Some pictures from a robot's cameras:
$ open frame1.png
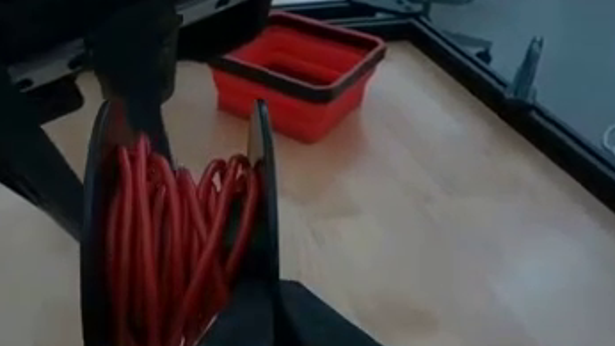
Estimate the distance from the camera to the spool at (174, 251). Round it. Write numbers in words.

eleven centimetres

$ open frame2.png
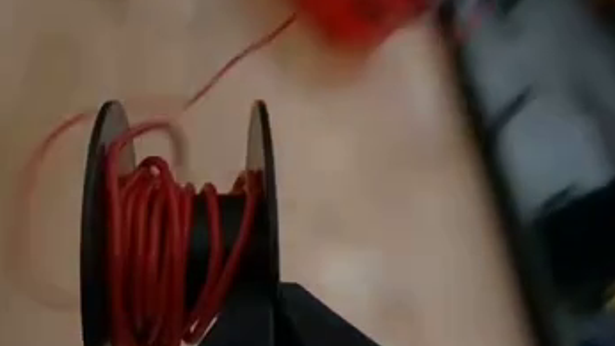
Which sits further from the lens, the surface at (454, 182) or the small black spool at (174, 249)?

the surface at (454, 182)

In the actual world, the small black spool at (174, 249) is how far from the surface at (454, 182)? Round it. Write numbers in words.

forty-two centimetres

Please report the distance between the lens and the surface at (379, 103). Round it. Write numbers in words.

forty-eight centimetres

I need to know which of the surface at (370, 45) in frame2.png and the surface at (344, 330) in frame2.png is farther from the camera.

the surface at (370, 45) in frame2.png

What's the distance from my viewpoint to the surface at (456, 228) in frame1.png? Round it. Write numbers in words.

forty centimetres

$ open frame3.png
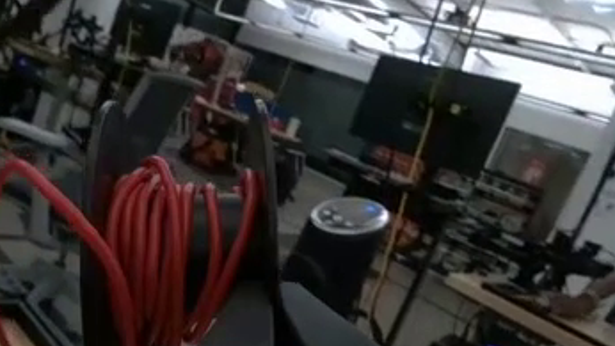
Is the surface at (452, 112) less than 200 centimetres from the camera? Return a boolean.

false

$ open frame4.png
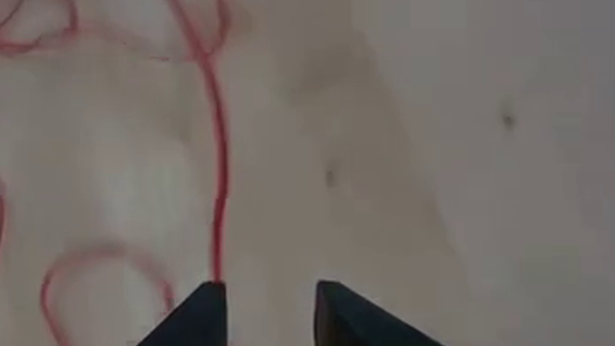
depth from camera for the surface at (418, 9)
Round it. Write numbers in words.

twenty-seven centimetres

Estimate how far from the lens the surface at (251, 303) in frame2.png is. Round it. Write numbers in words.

nine centimetres

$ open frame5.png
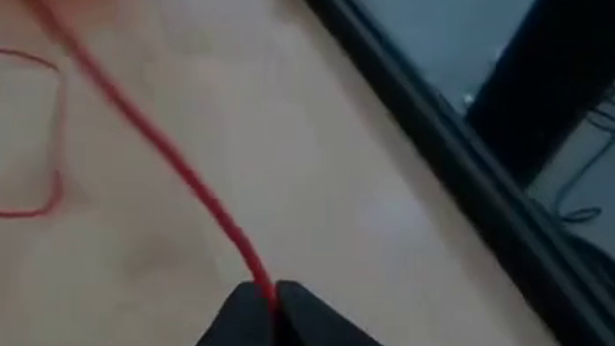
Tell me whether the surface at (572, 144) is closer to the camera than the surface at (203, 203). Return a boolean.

false

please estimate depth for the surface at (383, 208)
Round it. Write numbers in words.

twenty-eight centimetres

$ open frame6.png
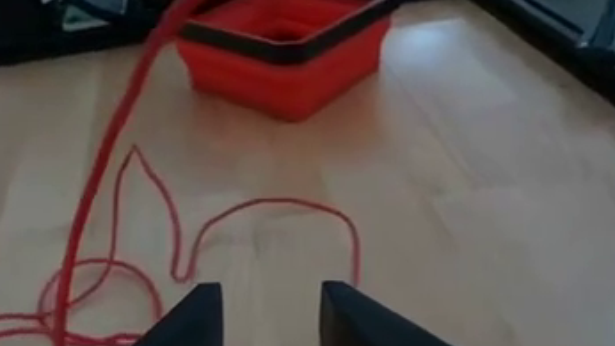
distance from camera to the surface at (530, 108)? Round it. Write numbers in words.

thirty-five centimetres

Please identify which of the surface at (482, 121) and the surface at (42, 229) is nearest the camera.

the surface at (42, 229)

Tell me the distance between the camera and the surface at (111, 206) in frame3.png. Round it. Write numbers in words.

eleven centimetres

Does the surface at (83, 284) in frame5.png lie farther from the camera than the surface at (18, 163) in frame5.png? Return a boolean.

false

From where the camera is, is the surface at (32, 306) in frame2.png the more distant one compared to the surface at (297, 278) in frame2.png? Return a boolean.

false

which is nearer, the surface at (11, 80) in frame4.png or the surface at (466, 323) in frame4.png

the surface at (466, 323) in frame4.png

